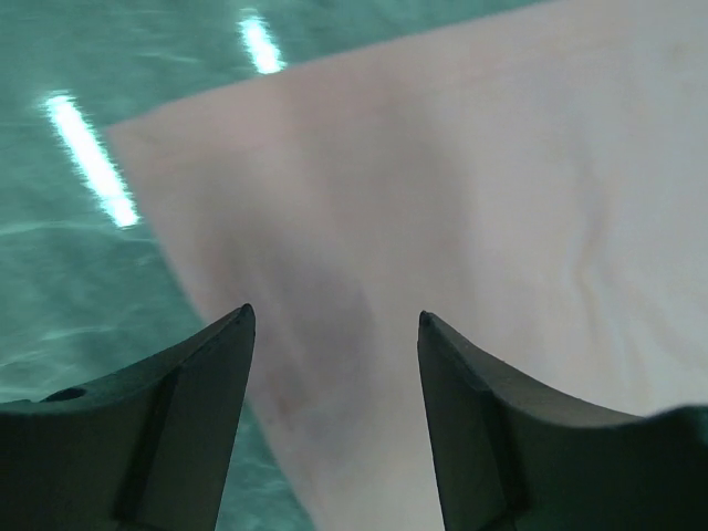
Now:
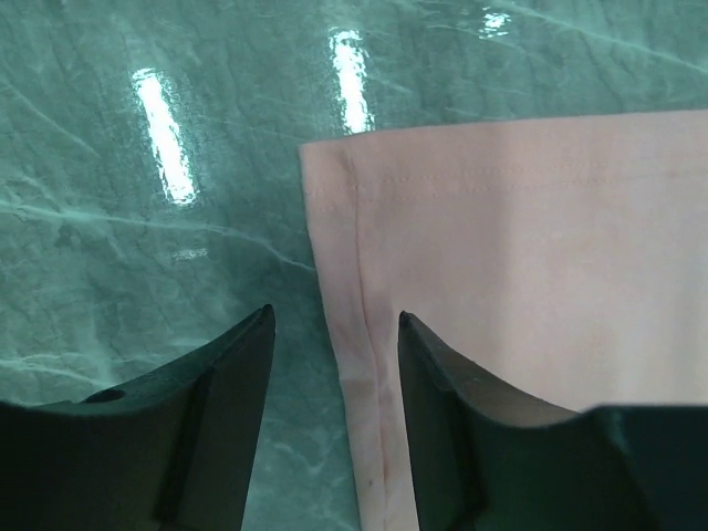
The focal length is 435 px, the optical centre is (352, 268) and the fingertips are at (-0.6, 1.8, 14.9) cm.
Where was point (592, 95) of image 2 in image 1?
[373, 27]
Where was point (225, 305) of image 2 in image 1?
[85, 293]
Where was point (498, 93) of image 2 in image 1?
[283, 44]
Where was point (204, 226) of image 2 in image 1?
[37, 225]
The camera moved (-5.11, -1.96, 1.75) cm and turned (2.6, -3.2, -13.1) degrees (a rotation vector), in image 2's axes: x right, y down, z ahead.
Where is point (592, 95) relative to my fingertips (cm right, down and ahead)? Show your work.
Match in image 1: (373, 27)
Lens distortion: small
Without the rotation = (373, 27) rotated by (-2.6, 3.2, 13.1) degrees = (448, 64)
Shift in x = 448 - 592 = -144 px
Pixels from centre = 448 - 352 = 96 px
Depth = (focal length * move right - pixels from centre * move ahead) / shift = (435 * (-5.11) - 96 * 1.75) / (-144) = (-2222.85 - 168) / (-144) = -2390.85 / (-144) = 16.6 cm
Right of the camera ~ 9.3 cm
Down from the camera ~ -6.7 cm
From the fingertips = (right, down, depth) - fingertips = (9.3, -6.7, 16.6) - (-0.6, 1.8, 14.9) = (9.9, -8.5, 1.7) cm
Between the fingers? no
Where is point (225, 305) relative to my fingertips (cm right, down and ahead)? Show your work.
Match in image 1: (85, 293)
Lens distortion: small
Without the rotation = (85, 293) rotated by (-2.6, 3.2, 13.1) degrees = (116, 255)
Shift in x = 116 - 225 = -109 px
Pixels from centre = 116 - 352 = -236 px
Depth = (focal length * move right - pixels from centre * move ahead) / shift = (435 * (-5.11) - (-236) * 1.75) / (-109) = (-2222.85 - (-413)) / (-109) = -1809.85 / (-109) = 16.6 cm
Right of the camera = (x - centre x) * depth / focal length = (225 - 352) * 16.6 / 435 = -4.8 cm
Down from the camera = (y - centre y) * depth / focal length = (305 - 268) * 16.6 / 435 = 1.4 cm
From the fingertips = (right, down, depth) - fingertips = (-4.8, 1.4, 16.6) - (-0.6, 1.8, 14.9) = (-4.2, -0.4, 1.7) cm
Between the fingers? maybe
